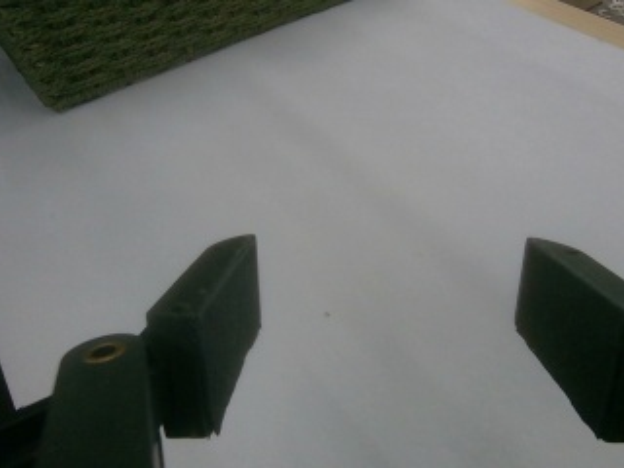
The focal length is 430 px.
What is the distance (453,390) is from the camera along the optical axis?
0.186 m

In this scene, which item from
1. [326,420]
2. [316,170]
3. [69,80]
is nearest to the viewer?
[326,420]

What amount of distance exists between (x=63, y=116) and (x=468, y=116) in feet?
0.993

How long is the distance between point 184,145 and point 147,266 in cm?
10.1

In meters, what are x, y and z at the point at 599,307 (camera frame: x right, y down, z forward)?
(0.050, 0.013, 0.070)

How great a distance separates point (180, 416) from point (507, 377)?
16.5 cm

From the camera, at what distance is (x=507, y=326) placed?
20.2 centimetres

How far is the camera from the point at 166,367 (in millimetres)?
70

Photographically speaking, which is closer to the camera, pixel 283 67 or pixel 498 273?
pixel 498 273

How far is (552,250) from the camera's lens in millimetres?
85

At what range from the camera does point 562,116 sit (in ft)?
0.981

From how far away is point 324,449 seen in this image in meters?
0.176

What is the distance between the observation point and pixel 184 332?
0.224 ft

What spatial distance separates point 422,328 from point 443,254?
48 millimetres

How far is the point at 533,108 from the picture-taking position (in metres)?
0.307

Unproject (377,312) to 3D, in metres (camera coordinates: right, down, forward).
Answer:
(0.034, 0.040, 0.213)

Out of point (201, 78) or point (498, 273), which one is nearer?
point (498, 273)
